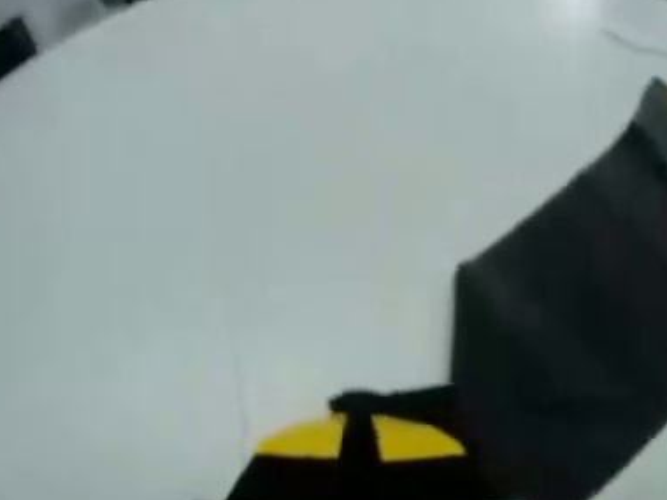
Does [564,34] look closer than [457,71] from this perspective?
No

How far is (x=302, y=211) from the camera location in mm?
178

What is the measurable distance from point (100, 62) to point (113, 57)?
0.021 metres

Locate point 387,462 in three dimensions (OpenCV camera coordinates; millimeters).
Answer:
(13, 52, 80)

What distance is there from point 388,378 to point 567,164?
0.518ft

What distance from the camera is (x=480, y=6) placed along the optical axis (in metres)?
0.342

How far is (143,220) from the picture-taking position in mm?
191

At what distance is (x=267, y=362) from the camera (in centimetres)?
13.7

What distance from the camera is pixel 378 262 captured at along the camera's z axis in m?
0.157

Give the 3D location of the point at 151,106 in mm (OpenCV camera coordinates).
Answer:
(-153, -120, 269)

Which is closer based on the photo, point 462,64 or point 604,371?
point 604,371

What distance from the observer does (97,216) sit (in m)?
0.200

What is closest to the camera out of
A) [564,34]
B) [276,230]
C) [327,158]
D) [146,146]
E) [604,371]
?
[604,371]

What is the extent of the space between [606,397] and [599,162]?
5.61 inches

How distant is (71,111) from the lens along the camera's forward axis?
31.0 centimetres

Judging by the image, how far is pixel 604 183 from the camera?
16.7 centimetres

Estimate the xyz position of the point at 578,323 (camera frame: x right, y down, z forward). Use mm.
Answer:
(98, 29, 125)

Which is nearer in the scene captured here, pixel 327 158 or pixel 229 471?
pixel 229 471

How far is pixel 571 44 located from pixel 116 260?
42.8 cm

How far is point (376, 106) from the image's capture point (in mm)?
224

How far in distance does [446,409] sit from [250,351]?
77 mm

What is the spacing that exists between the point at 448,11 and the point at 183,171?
1.056 feet

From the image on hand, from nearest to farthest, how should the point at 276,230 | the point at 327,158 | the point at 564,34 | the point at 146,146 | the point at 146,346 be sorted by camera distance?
the point at 146,346
the point at 276,230
the point at 327,158
the point at 146,146
the point at 564,34
